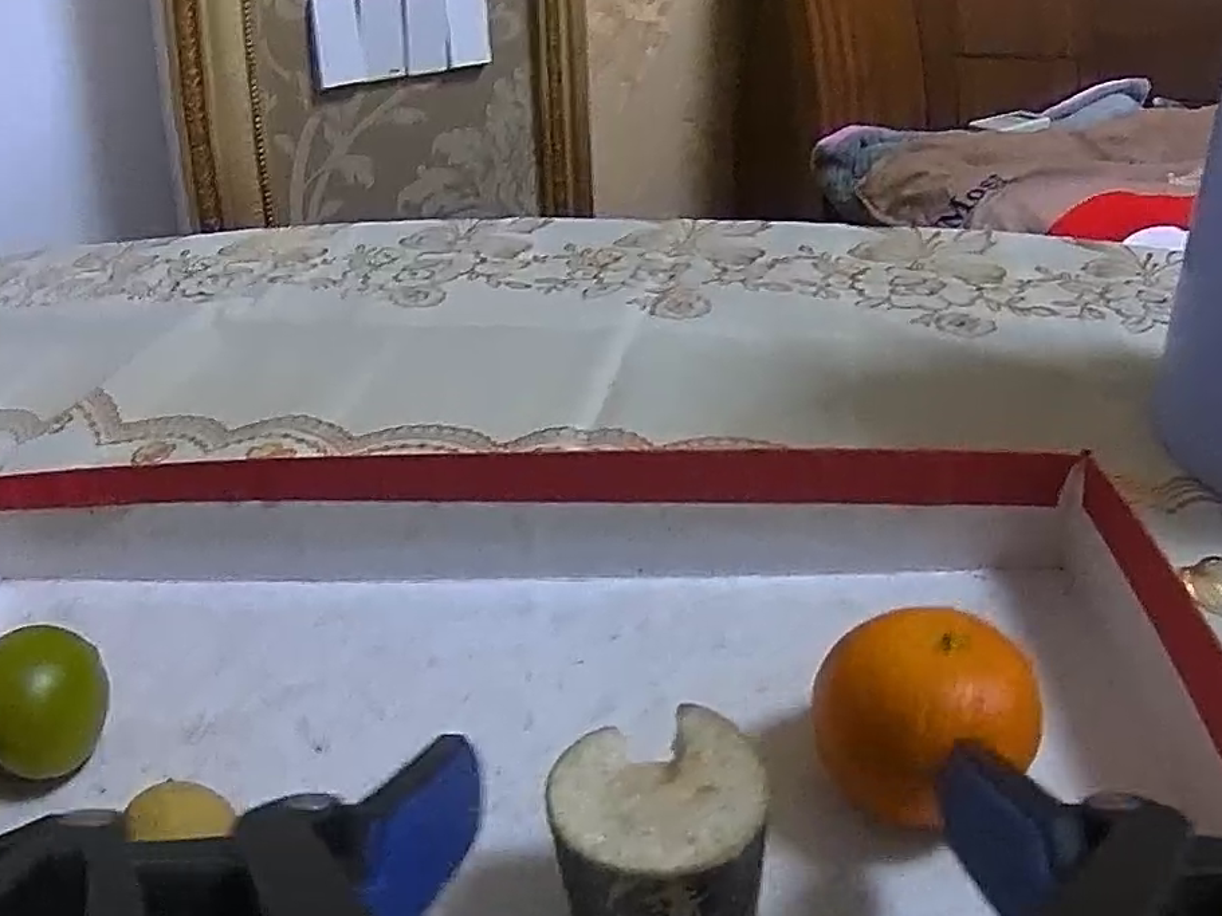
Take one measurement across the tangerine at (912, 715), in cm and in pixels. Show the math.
Actual span ~ 4.2 cm
Edge pixels: (827, 773), (1018, 645)
Apparent span = sqrt((1018 - 827)**2 + (773 - 645)**2) = 230 px
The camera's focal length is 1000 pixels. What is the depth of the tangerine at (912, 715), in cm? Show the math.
Distance from the camera = focal length * actual span / apparent span = 1000 * 4.2 / 230 = 18.3 cm
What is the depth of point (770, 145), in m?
1.111
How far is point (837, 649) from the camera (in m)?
0.184
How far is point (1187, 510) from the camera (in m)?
0.285
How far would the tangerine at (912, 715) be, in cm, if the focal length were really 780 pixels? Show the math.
Distance from the camera = focal length * actual span / apparent span = 780 * 4.2 / 230 = 14.2 cm
